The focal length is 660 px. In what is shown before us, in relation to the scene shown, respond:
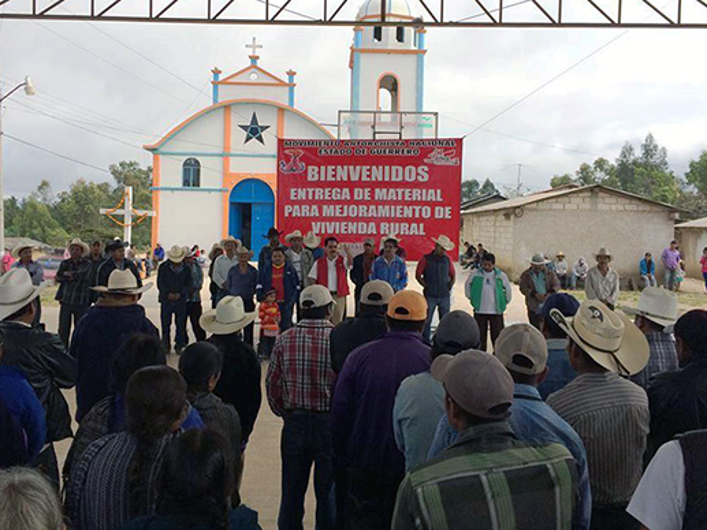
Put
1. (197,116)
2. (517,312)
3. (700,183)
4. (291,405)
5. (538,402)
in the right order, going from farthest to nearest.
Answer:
(700,183) → (197,116) → (517,312) → (291,405) → (538,402)

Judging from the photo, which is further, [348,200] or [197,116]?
[197,116]

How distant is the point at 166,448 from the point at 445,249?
8203 millimetres

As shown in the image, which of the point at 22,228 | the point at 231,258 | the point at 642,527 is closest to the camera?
the point at 642,527

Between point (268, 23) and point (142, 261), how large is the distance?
17032 mm

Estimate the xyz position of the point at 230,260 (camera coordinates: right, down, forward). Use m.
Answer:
(-1.81, -0.07, 9.72)

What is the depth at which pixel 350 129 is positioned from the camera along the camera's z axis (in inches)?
1051

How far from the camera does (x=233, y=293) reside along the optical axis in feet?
30.3

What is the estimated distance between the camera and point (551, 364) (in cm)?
404

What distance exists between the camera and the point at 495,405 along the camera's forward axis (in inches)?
82.1

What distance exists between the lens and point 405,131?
28252mm

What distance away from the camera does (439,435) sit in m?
2.55

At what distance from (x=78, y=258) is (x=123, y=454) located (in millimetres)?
7149

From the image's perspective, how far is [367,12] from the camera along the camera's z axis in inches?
1134

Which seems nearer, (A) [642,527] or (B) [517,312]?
(A) [642,527]

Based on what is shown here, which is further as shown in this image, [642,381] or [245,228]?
[245,228]

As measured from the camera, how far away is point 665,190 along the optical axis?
2372 inches

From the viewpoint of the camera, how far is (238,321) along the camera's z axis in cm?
415

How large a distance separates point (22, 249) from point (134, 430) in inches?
296

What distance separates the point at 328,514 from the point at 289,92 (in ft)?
101

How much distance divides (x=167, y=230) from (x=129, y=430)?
30.0 metres

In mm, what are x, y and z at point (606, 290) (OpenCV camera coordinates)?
(3422, 342, 9038)

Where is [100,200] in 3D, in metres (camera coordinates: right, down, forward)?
(-21.54, -5.53, 55.99)
